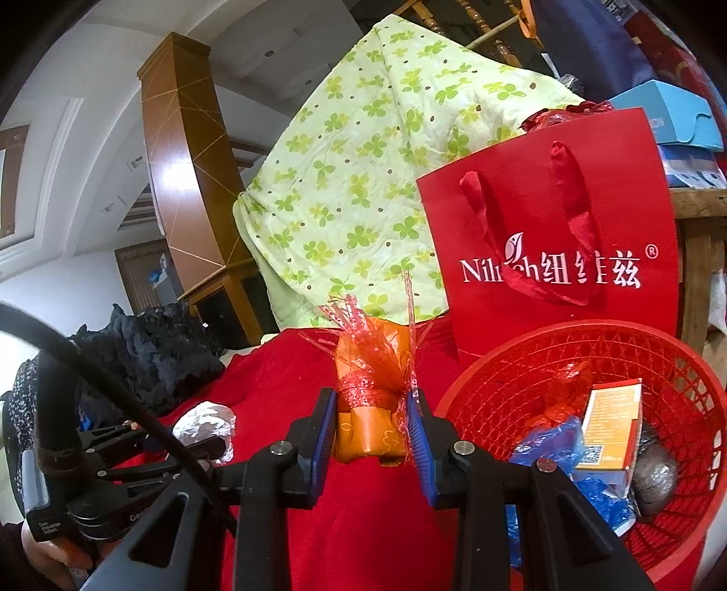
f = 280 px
### Estimate the distance from the camera to the point at x=264, y=338.
[A] 54.3 centimeters
[B] 37.1 centimeters
[C] 79.4 centimeters
[D] 116.2 centimeters
D

### how far past the point at x=181, y=424 is the point at x=291, y=267, depth-wise
[A] 95.7 centimeters
[B] 314.6 centimeters
[C] 173.5 centimeters
A

### The point at x=373, y=275 from the point at x=264, y=338, distance?
[A] 54.0 centimeters
[B] 36.4 centimeters
[C] 24.6 centimeters
[D] 16.6 centimeters
A

### depth of the point at x=373, y=275
[A] 59.1 centimeters
[B] 108.0 centimeters
[C] 197.3 centimeters
[D] 32.4 centimeters
B

### Range to the point at x=327, y=172?
[A] 107.3 centimeters
[B] 249.5 centimeters
[C] 163.6 centimeters
[D] 70.3 centimeters
A

### Could you figure out which of the point at x=303, y=186 and the point at x=258, y=95 is farther away?
[A] the point at x=303, y=186
[B] the point at x=258, y=95
B

